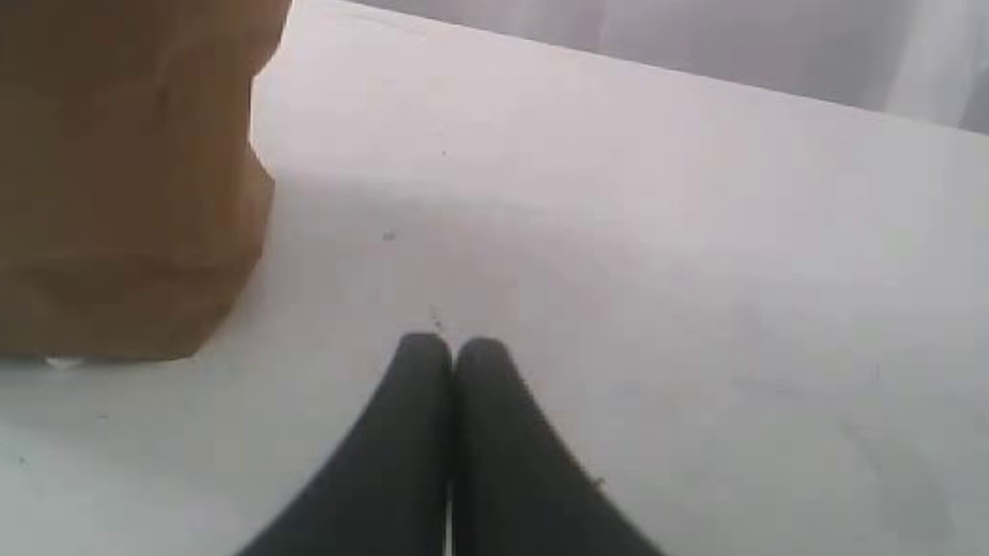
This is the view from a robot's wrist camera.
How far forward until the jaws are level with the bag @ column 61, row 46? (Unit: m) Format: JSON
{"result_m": 0.182}
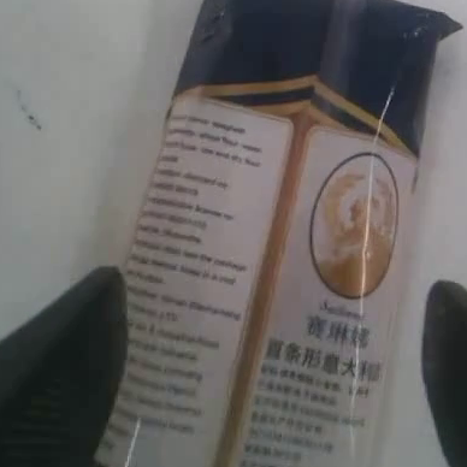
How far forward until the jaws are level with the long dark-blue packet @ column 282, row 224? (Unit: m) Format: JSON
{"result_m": 0.068}
